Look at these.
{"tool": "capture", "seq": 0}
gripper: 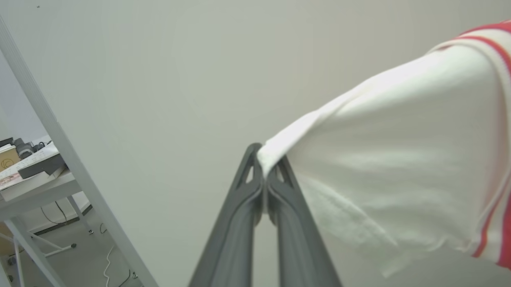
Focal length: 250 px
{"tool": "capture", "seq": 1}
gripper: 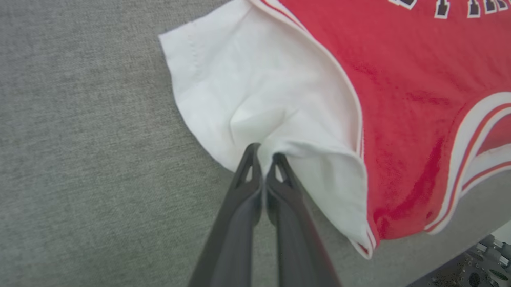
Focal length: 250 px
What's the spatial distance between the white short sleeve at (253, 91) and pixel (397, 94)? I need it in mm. 93 millimeters
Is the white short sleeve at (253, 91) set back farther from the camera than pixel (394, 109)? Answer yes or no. no
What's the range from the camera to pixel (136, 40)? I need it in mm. 121 millimeters
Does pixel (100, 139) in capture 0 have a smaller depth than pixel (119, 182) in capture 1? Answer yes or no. no
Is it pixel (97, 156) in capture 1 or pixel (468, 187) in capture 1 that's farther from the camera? pixel (468, 187) in capture 1
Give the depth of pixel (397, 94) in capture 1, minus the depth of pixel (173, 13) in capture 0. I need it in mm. -188 millimeters
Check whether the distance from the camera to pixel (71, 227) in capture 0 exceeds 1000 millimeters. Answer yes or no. yes
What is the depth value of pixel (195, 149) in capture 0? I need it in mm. 409 millimeters
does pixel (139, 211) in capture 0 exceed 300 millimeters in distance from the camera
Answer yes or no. yes
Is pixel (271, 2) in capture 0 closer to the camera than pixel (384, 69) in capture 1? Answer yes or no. no
